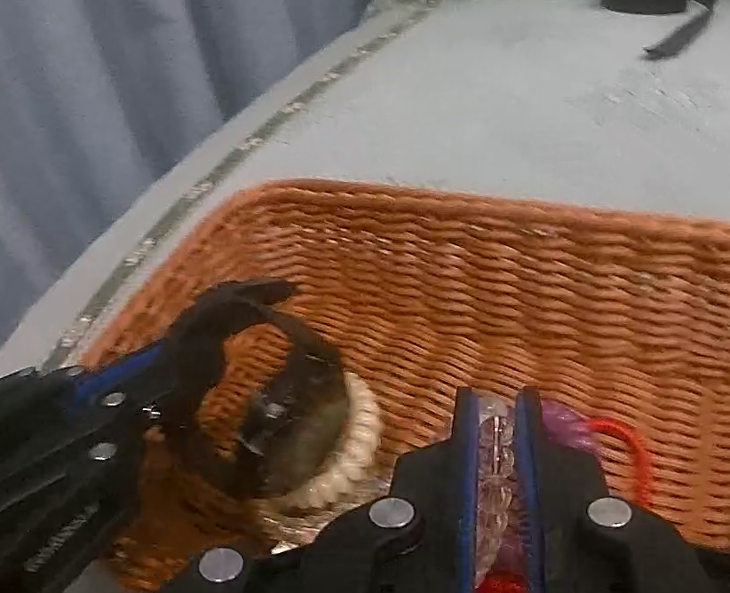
point 481,304 range from camera: 23.5cm.
distance from camera to point 531,233: 20.9cm.
farther item, point 462,350 vs point 677,376: Point 462,350.
